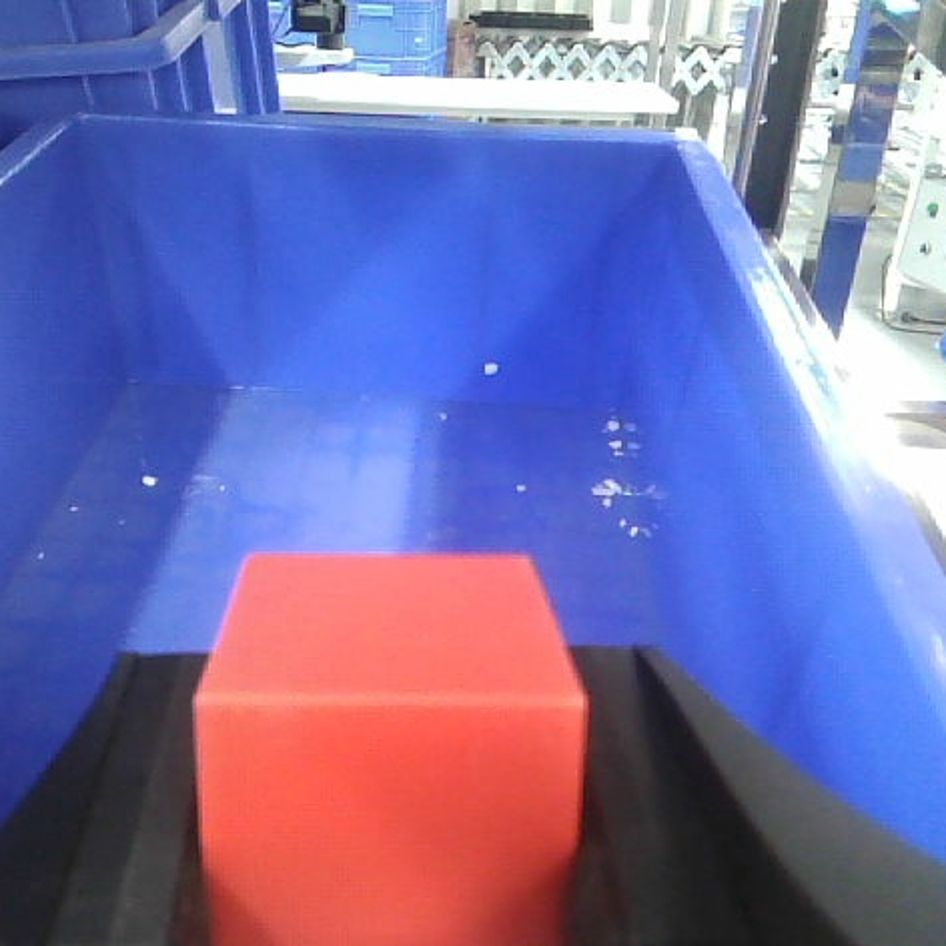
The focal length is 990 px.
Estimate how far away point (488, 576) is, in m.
0.104
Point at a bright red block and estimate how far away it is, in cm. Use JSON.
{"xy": [387, 752], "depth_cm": 8.2}
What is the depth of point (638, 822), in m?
0.081
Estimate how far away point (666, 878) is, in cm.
7.6
